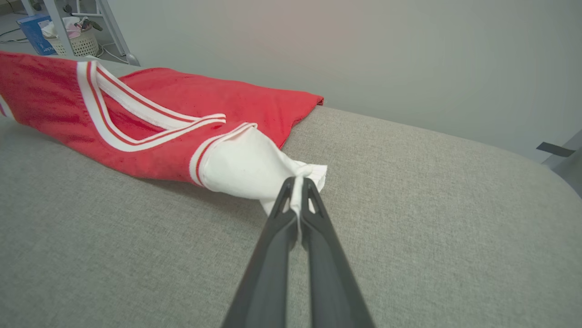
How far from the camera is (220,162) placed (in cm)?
15.5

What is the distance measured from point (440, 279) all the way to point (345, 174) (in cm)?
12.5

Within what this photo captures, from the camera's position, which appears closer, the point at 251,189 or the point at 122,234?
the point at 251,189

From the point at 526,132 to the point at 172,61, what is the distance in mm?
907

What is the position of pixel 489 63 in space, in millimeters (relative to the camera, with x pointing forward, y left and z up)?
(379, -352, 175)

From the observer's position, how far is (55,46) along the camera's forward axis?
1.19 m

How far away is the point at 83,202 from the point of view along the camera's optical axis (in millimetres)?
209

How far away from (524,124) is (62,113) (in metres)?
0.74

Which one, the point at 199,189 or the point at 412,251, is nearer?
the point at 412,251

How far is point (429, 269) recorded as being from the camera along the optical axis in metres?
0.18

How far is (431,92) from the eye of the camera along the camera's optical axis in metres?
0.45

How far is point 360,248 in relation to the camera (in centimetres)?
19.3

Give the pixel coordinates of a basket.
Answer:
[74,41]

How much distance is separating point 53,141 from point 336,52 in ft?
1.59

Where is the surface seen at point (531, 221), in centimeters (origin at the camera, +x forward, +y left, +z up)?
(22.7, -25.9, -6.3)

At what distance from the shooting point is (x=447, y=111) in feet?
1.52

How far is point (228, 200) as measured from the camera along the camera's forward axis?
0.22 metres

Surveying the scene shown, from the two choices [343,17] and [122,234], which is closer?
[122,234]
